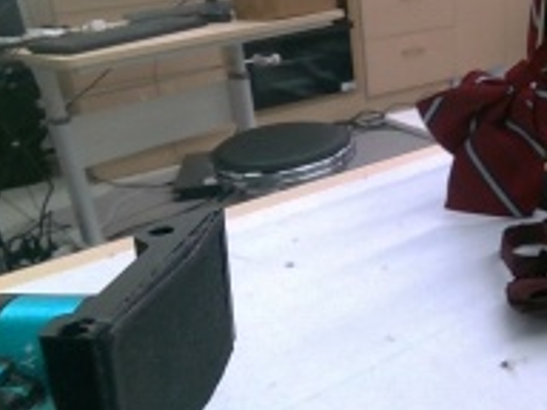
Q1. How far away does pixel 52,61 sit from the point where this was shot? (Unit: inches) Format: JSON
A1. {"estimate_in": 54.4}

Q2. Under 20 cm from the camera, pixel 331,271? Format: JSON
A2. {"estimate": false}

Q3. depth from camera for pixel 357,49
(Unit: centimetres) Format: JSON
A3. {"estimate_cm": 288.5}

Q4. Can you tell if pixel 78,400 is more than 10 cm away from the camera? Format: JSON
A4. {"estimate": false}

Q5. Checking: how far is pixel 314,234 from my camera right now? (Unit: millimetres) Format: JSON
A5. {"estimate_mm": 411}

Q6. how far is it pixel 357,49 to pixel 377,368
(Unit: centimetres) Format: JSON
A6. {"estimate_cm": 275.5}

